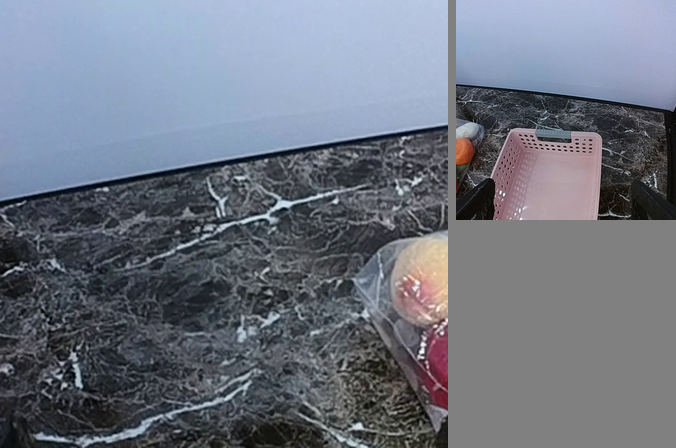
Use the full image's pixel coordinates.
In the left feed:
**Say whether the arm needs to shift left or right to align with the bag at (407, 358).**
Right.

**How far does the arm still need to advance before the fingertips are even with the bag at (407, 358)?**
0.197 meters.

